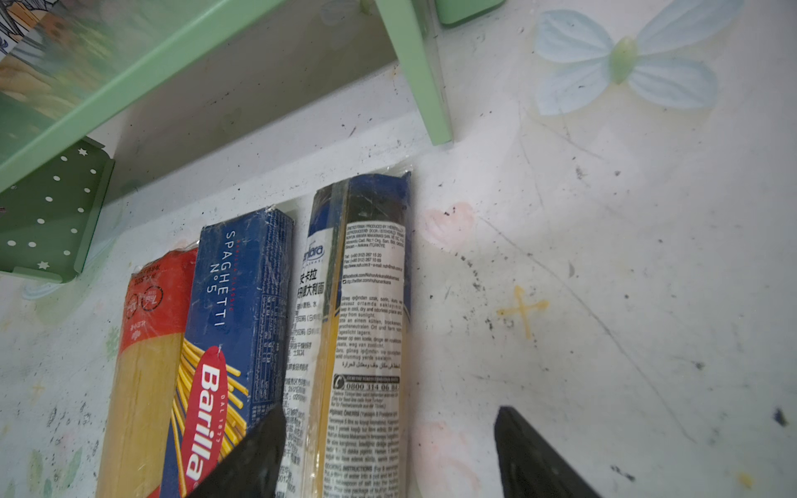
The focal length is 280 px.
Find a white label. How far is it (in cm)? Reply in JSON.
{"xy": [363, 431], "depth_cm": 13.5}
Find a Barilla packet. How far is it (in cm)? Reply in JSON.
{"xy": [231, 374], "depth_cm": 17.9}
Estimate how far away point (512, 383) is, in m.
0.143
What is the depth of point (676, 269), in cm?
12.9
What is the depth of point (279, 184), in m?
0.256
